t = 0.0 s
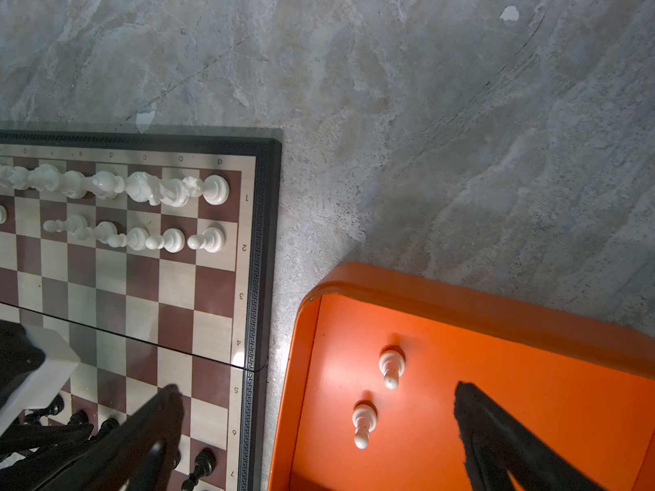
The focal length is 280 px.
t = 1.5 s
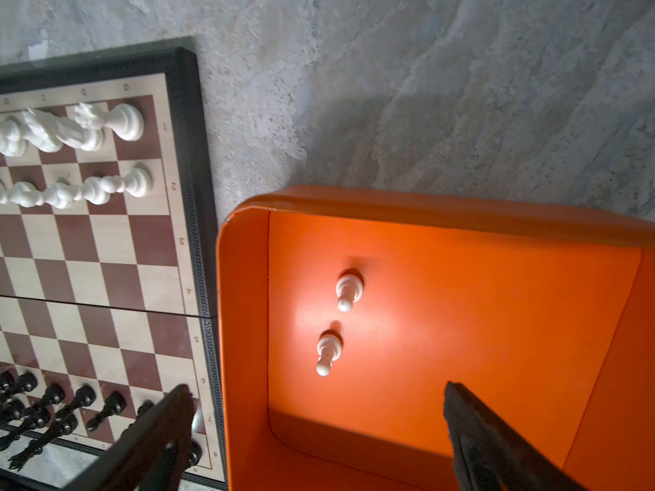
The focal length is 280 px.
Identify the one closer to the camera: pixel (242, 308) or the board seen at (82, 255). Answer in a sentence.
Pixel (242, 308) is closer to the camera.
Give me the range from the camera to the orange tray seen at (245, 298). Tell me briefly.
Estimated at 14.3 cm.
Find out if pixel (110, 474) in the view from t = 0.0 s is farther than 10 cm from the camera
No.
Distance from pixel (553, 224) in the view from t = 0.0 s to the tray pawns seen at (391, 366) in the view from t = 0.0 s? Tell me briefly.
Best guess: 11.4 cm.
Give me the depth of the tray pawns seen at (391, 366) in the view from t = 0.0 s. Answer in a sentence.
That's 16.6 cm.
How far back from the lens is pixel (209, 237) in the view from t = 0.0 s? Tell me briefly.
Around 17.5 cm.
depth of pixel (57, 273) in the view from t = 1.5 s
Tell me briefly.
Close to 19.3 cm.
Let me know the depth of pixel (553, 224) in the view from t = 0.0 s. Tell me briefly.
Estimated at 15.3 cm.
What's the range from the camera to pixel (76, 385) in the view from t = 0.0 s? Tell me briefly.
23.0 cm, roughly.
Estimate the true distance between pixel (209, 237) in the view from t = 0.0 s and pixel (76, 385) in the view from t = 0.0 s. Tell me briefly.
Close to 19.1 cm.
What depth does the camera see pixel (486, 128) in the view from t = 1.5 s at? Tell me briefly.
Looks like 13.3 cm.
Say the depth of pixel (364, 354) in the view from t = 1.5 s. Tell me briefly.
Close to 17.4 cm.
